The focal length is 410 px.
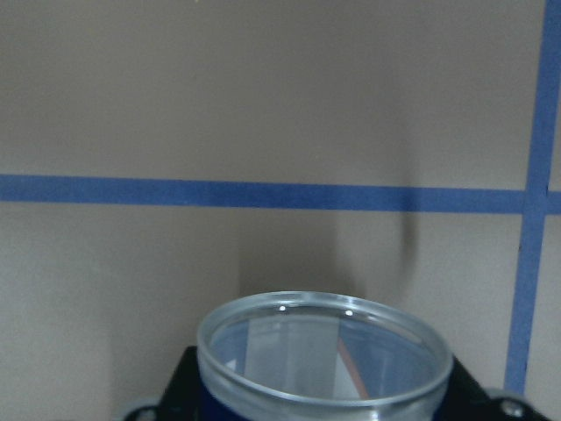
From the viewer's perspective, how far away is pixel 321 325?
167 millimetres

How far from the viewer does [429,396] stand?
132mm

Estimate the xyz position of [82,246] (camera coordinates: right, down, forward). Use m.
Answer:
(-0.079, 0.014, 0.162)

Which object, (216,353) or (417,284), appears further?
(417,284)

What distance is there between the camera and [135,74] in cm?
15.6

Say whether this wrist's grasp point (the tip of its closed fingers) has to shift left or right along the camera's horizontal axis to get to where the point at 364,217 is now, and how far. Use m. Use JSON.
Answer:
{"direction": "right", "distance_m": 0.022}

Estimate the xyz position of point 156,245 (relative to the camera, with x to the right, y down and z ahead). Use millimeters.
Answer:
(-51, 13, 165)

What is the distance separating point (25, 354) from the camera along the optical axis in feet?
0.542

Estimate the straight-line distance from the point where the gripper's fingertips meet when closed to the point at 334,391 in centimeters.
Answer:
1.6

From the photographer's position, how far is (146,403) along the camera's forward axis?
6.71 inches

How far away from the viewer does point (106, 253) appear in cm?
16.3

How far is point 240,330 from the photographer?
0.533 feet

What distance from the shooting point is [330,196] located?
0.168 metres

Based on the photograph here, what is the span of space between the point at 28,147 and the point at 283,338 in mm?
124

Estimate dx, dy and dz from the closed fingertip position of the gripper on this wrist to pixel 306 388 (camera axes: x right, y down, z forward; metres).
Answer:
(-0.002, 0.012, 0.001)

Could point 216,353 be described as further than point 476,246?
No

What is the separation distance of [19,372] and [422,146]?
19.0 centimetres

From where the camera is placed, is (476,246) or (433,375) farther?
(476,246)

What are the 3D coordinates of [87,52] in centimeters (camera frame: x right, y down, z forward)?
(-7.3, -6.0, 15.3)

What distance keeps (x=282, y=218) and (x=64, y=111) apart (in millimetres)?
94

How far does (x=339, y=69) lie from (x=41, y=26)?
0.114 metres

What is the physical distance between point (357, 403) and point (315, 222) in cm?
7.2

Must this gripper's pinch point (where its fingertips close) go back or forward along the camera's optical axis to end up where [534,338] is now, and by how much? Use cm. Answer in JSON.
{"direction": "forward", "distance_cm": 2.3}

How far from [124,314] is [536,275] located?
17.8 cm

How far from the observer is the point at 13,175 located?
0.512ft
